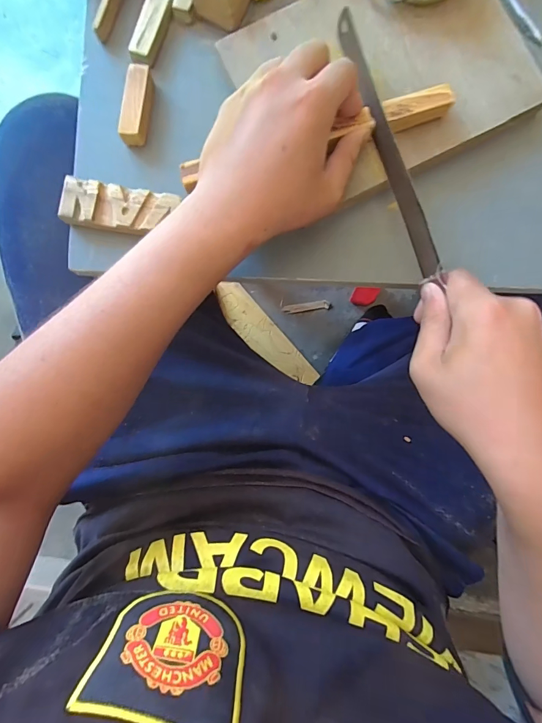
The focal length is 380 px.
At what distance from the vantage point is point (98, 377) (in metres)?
0.223

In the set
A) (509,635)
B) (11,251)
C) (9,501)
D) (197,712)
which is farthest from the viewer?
(11,251)

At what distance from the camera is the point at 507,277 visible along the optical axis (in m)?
0.301

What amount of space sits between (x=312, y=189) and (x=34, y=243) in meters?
0.249

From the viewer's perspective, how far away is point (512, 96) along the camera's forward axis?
28.6cm

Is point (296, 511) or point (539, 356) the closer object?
point (539, 356)

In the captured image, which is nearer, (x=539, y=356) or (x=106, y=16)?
(x=539, y=356)

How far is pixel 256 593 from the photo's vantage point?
0.233 meters

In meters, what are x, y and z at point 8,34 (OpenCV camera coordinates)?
(-0.542, -0.674, 0.774)

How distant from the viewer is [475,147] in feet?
1.018

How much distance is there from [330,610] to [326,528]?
64 millimetres

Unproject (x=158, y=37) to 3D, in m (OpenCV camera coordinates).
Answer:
(-0.091, -0.261, 0.302)

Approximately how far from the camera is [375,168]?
0.941ft

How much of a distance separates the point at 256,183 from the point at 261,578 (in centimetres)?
24.6

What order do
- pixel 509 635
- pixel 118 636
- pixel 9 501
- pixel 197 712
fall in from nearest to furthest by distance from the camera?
pixel 197 712
pixel 118 636
pixel 9 501
pixel 509 635

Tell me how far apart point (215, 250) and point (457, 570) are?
0.382 m

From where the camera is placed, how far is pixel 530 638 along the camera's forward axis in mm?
259

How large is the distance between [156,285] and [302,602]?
21.5 centimetres

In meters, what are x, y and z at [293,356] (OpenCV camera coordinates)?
(0.045, -0.010, 0.749)

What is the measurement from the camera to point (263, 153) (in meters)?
0.224

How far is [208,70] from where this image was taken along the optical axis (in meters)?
0.313

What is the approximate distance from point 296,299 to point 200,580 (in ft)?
2.023

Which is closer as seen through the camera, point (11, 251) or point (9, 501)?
point (9, 501)
